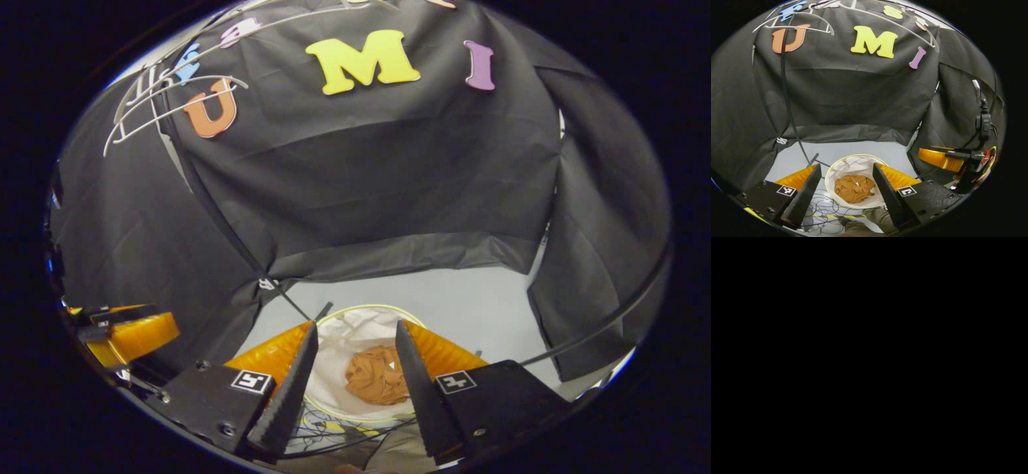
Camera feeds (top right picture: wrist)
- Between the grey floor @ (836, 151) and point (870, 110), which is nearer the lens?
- Point (870, 110).
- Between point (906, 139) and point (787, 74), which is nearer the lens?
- Point (787, 74).
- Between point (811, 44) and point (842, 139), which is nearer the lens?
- Point (811, 44).
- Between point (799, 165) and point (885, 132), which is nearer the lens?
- Point (799, 165).
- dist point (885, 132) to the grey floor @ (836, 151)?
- 25.4 inches.
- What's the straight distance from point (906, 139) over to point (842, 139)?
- 31.6 inches.
